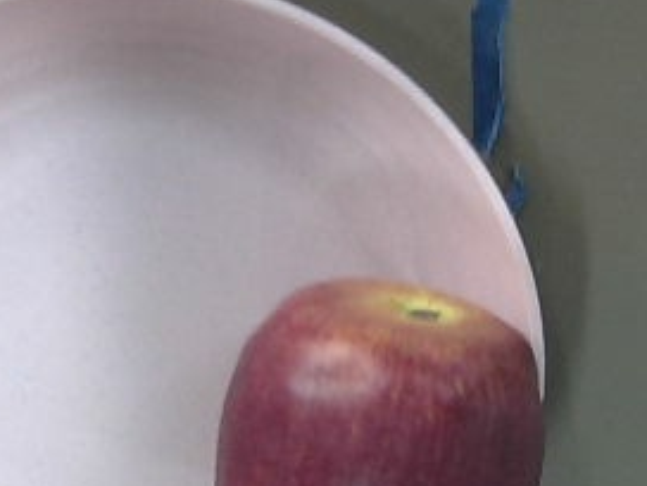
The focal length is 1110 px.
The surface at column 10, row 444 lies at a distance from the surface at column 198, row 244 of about 0.076 meters.
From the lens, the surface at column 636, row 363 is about 0.299 meters away.
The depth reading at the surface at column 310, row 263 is 0.291 meters.
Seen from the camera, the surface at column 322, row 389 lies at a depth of 0.230 meters.
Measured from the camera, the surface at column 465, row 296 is 0.281 meters away.
